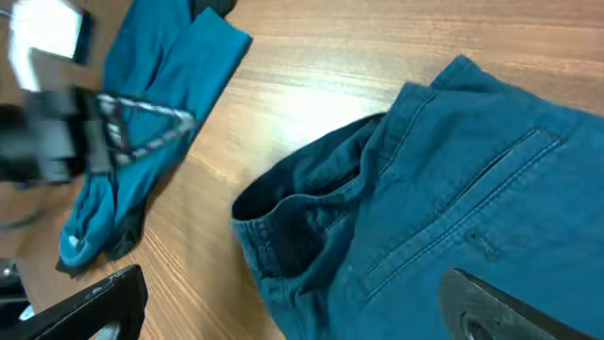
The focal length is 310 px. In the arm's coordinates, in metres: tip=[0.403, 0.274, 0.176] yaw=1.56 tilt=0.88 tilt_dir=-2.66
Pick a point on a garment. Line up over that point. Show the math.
Garment: at (372, 182)
Where the gripper would land: (413, 274)
Gap right in the picture ~ -0.016 m
Gap up in the picture ~ 0.070 m
Picture right, in the arm's axes = (cos(yaw), sin(yaw)) = (cos(1.56), sin(1.56)) = (0.011, 1.000)
Picture up, in the arm's axes = (-sin(yaw), cos(yaw)) = (-1.000, 0.011)
Move = gap right * picture right + gap up * picture up = -0.016 * (0.011, 1.000) + 0.070 * (-1.000, 0.011) = (-0.070, -0.015) m
New position = tip + move = (0.403, 0.274) + (-0.070, -0.015) = (0.333, 0.259) m
Length of the move = sqrt((-0.070)**2 + (-0.015)**2) = 0.072 m
Lined up before moving (within 0.02 m)? 0.072 >= 0.02, so no
